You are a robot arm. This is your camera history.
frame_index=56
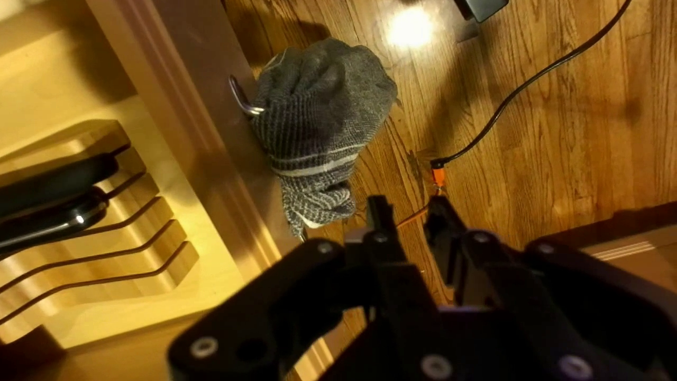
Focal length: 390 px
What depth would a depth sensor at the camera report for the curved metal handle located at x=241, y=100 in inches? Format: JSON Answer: {"answer_in": 9.5}
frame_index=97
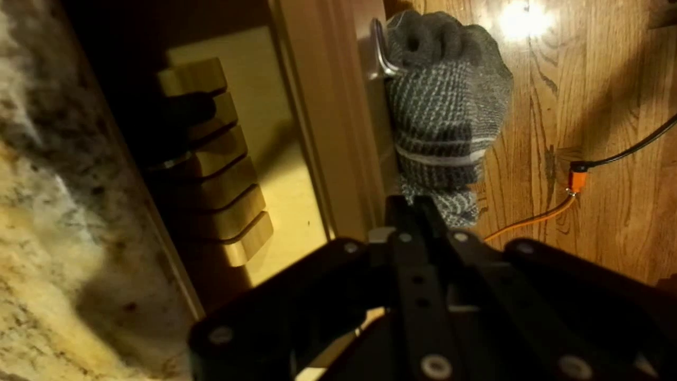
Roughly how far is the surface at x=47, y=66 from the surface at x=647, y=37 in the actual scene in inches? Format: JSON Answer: {"answer_in": 43.1}
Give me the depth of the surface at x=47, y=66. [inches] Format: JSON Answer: {"answer_in": 4.3}
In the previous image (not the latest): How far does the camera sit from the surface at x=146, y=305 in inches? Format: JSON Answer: {"answer_in": 14.4}
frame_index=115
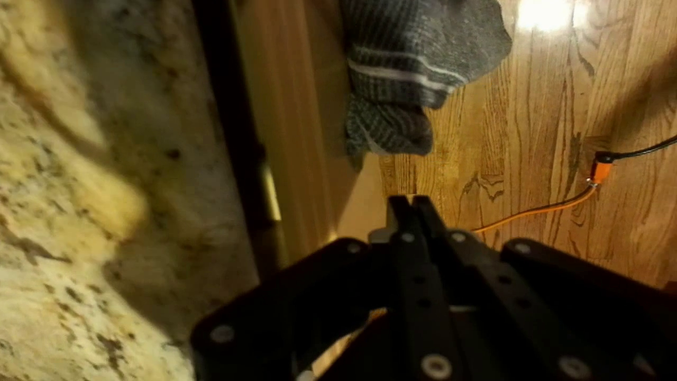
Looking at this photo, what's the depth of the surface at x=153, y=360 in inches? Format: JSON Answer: {"answer_in": 6.2}
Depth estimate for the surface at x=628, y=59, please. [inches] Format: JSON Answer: {"answer_in": 33.9}
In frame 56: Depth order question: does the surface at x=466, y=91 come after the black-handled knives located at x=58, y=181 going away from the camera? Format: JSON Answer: {"answer": true}
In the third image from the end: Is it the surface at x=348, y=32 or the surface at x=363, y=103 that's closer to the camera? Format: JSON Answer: {"answer": "surface at x=363, y=103"}
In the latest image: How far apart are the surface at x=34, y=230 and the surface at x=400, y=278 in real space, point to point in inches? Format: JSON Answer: {"answer_in": 5.3}
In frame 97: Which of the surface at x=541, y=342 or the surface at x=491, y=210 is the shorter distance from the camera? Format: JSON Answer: {"answer": "surface at x=541, y=342"}
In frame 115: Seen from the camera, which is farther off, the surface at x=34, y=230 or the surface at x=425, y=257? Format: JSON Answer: {"answer": "surface at x=34, y=230"}
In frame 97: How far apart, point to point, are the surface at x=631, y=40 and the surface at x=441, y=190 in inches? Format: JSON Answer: {"answer_in": 36.6}
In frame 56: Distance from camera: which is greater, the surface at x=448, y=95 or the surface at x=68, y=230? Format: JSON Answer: {"answer": "surface at x=448, y=95"}
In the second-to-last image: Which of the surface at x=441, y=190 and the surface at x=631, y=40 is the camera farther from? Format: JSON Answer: {"answer": "surface at x=631, y=40"}
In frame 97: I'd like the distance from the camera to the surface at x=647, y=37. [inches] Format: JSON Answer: {"answer_in": 33.4}
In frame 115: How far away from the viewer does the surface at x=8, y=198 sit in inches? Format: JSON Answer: {"answer_in": 5.5}
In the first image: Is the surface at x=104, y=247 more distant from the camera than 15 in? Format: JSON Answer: {"answer": false}
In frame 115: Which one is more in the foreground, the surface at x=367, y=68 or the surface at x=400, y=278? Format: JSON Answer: {"answer": "surface at x=400, y=278"}
